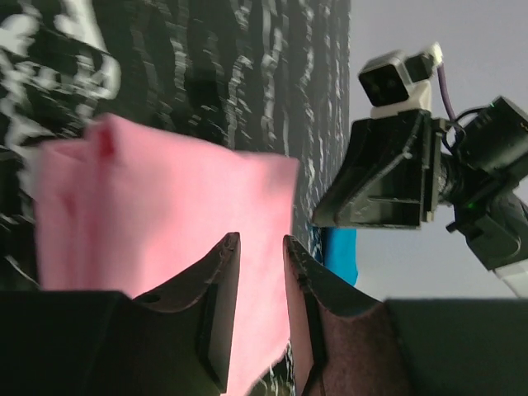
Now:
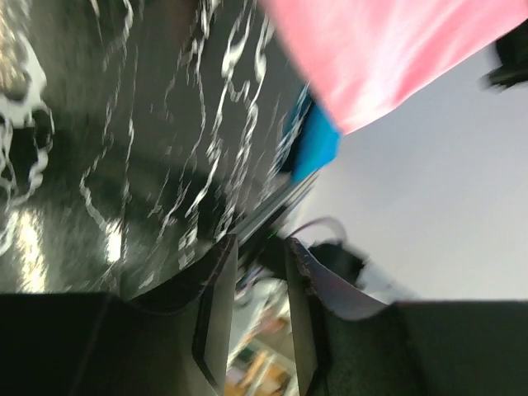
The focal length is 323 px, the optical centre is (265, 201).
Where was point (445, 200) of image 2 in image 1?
[461, 279]
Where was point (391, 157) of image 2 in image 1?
[403, 258]
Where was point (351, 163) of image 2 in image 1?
[374, 269]
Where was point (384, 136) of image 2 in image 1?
[391, 245]
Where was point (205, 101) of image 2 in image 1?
[264, 379]
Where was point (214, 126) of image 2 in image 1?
[271, 378]
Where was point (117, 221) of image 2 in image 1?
out of view
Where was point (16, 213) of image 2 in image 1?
out of view
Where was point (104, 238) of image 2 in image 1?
out of view
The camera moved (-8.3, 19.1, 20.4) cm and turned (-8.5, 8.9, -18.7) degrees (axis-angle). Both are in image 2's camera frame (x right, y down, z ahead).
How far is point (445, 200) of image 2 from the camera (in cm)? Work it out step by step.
In image 1: (461, 279)
Lens distortion: small
With the camera's turn undone = (461, 279) rotated by (8.5, -8.9, 18.7) degrees = (370, 271)
Shift in x = 370 - 445 = -75 px
Pixels from centre = 370 - 265 = 105 px
Depth = (focal length * move right - pixels from centre * move ahead) / shift = (323 * (-8.3) - 105 * 20.4) / (-75) = (-2680.9 - 2142) / (-75) = -4822.9 / (-75) = 64.3 cm
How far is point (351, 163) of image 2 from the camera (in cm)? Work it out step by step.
In image 1: (374, 269)
Lens distortion: small
With the camera's turn undone = (374, 269) rotated by (8.5, -8.9, 18.7) degrees = (301, 241)
Shift in y = 241 - 163 = 78 px
Pixels from centre = 241 - 201 = 40 px
Depth = (focal length * move down - pixels from centre * move ahead) / shift = (323 * 19.1 - 40 * 20.4) / 78 = (6169.3 - 816) / 78 = 5353.3 / 78 = 68.6 cm
